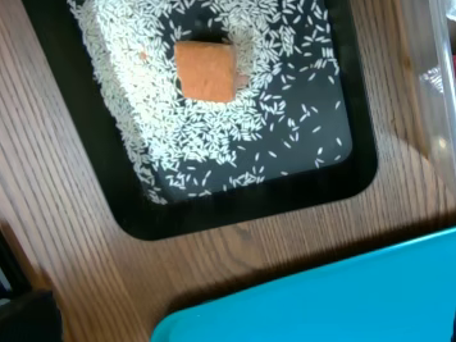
(1) If the gripper moves 9 centimeters in the direction it points, is it still short of the black tray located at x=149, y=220, or not?
Solution: Yes
(2) Tell me whether the black tray sits left of the fingers.
Solution: Yes
